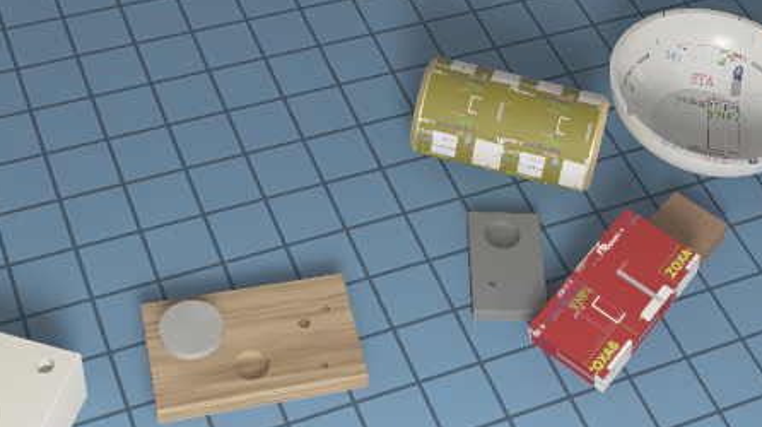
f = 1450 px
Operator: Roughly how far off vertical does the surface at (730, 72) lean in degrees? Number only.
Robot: 49
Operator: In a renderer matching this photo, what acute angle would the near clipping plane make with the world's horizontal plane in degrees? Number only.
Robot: 39
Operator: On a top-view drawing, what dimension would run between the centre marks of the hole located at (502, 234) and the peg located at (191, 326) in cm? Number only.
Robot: 21
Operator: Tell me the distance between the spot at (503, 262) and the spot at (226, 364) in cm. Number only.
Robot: 19
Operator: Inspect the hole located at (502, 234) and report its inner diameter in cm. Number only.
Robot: 2
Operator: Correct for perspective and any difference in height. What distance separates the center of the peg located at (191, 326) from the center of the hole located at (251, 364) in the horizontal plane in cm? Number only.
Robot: 4
